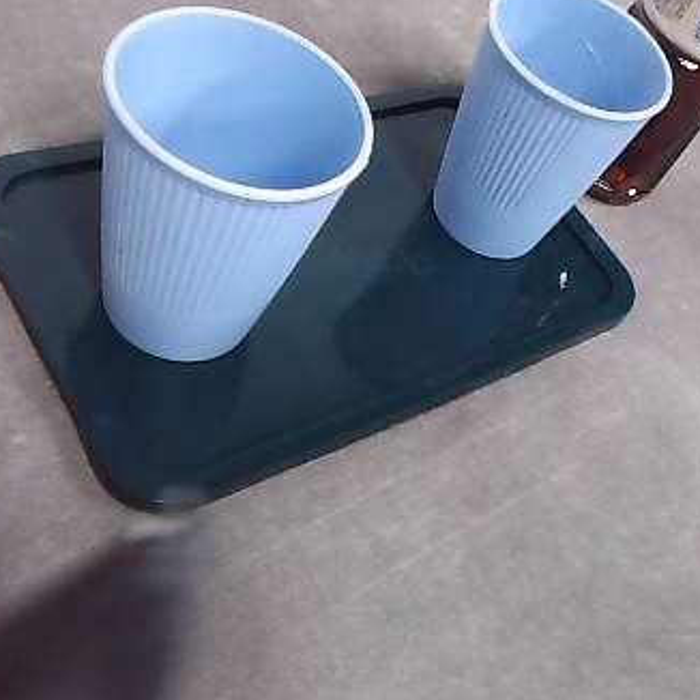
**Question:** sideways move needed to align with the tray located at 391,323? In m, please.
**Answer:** Estimate: 0.03 metres left.

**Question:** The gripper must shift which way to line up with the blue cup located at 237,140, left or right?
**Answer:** Left.

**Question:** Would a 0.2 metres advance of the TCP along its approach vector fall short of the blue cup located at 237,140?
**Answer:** Yes.

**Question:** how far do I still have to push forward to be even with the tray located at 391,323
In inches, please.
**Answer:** Looks like 11 inches.

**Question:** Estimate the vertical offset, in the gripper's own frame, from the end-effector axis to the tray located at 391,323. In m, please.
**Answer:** The gripper should go 0.08 metres down.

